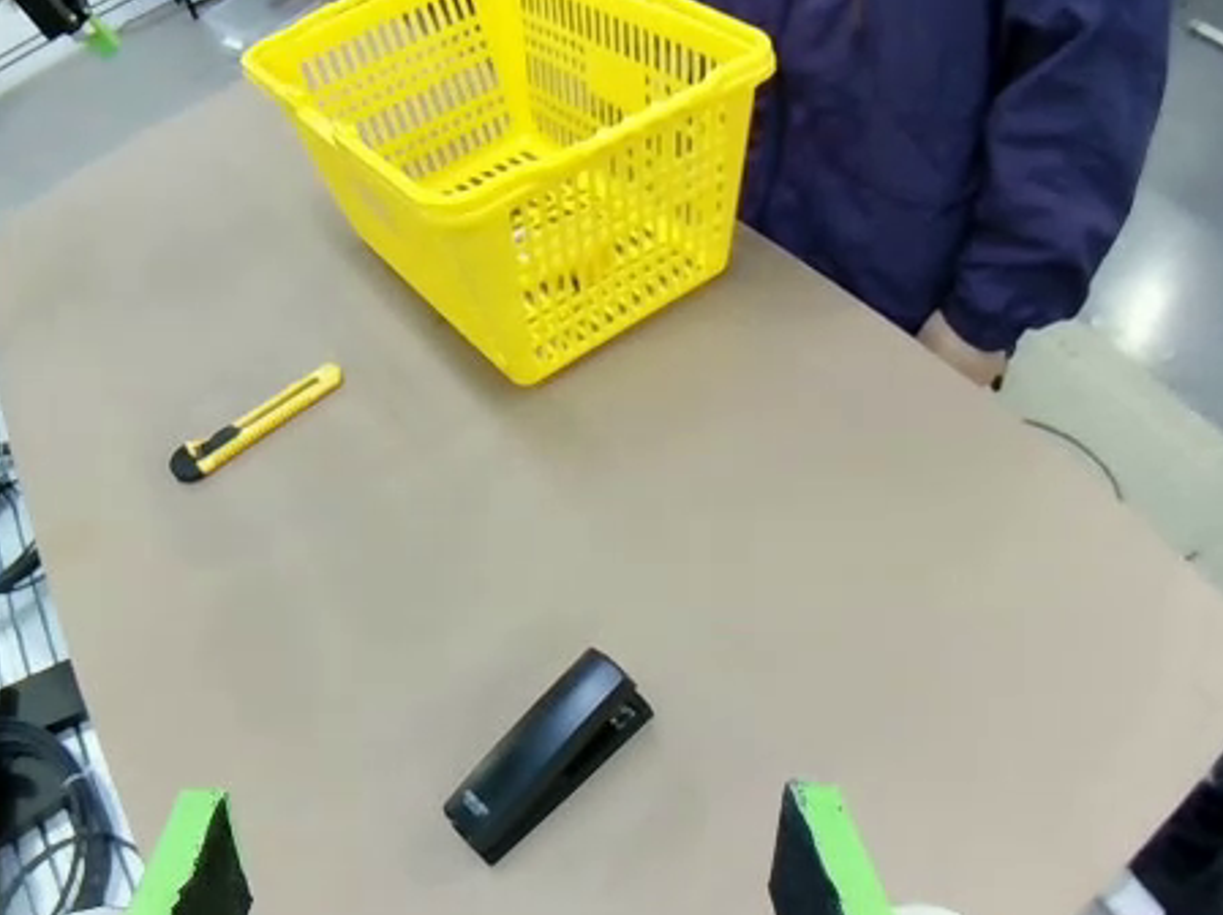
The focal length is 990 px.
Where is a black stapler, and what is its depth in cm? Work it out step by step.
Position in the image: (592, 709)
Opposite edges: (461, 832), (628, 676)
Size in pixels = √((628 − 461)² + (832 − 676)²) = 229 px
Real size ≈ 11.3 cm
Depth = focal length × real size / size in pixels = 990 × 11.3 / 229 = 48.9 cm
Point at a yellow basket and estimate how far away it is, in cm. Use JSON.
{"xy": [527, 123], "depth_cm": 85.3}
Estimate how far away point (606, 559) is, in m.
0.584
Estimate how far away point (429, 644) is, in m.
0.574
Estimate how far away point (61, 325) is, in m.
0.876
